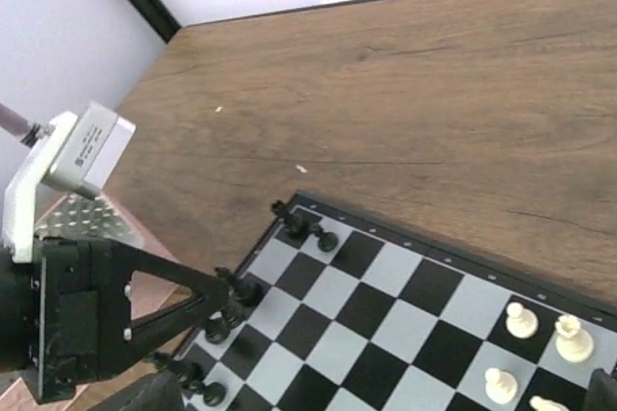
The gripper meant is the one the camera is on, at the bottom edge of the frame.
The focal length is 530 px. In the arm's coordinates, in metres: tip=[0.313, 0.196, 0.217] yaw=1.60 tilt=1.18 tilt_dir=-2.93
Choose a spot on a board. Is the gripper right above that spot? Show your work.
Board: pixel (369, 343)
Spot straight below the gripper: below the picture
Error right in the picture ≈ -0.087 m
Error up in the picture ≈ 0.113 m
Picture right, in the arm's axes = (cos(yaw), sin(yaw)) = (cos(1.60), sin(1.60)) = (-0.029, 1.000)
Picture up, in the arm's axes = (-sin(yaw), cos(yaw)) = (-1.000, -0.029)
Move = error right × picture right + error up × picture up = -0.087 × (-0.029, 1.000) + 0.113 × (-1.000, -0.029) = (-0.110, -0.090) m
New position = tip + move = (0.313, 0.196) + (-0.110, -0.090) = (0.203, 0.106) m
Distance to move = √((-0.110)² + (-0.090)²) = 0.142 m
Lined up (within 0.02 m)? 0.142 ≥ 0.02, so no
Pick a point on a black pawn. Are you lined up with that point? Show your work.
Black pawn: pixel (212, 392)
Spot straight below the gripper: below the picture
Error right in the picture ≈ -0.197 m
Error up in the picture ≈ 0.097 m
Picture right, in the arm's axes = (cos(yaw), sin(yaw)) = (cos(1.60), sin(1.60)) = (-0.029, 1.000)
Picture up, in the arm's axes = (-sin(yaw), cos(yaw)) = (-1.000, -0.029)
Move = error right × picture right + error up × picture up = -0.197 × (-0.029, 1.000) + 0.097 × (-1.000, -0.029) = (-0.091, -0.200) m
New position = tip + move = (0.313, 0.196) + (-0.091, -0.200) = (0.222, -0.004) m
Distance to move = √((-0.091)² + (-0.200)²) = 0.220 m
Lined up (within 0.02 m)? 0.220 ≥ 0.02, so no
